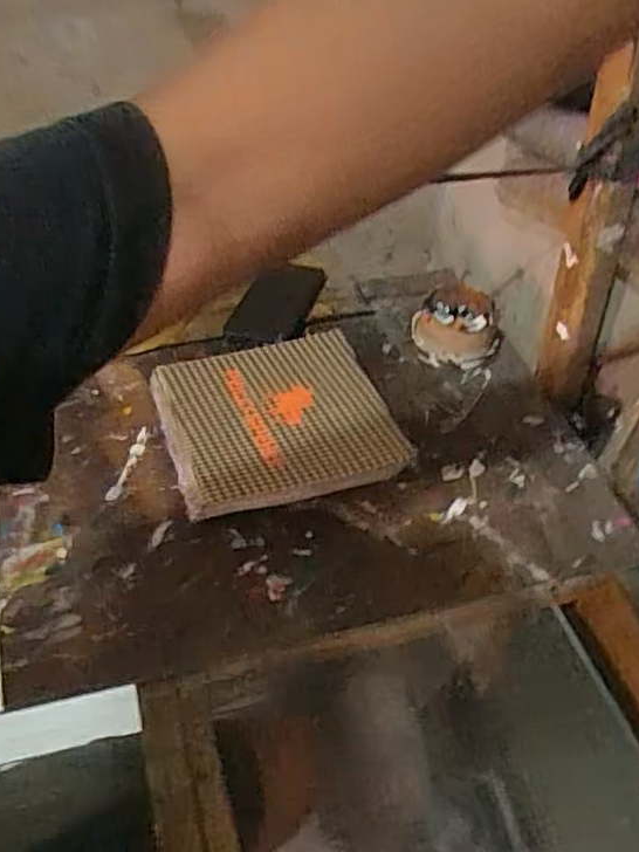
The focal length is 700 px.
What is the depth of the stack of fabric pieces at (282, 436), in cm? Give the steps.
Endpoints: (166, 446), (384, 400)
True size ≈ 21.5 cm
Size in the image = sqrt((384 - 166)^2 + (446 - 400)^2) = 223 px
Depth = focal length * true size / size in the image = 700 * 21.5 / 223 = 67.5 cm
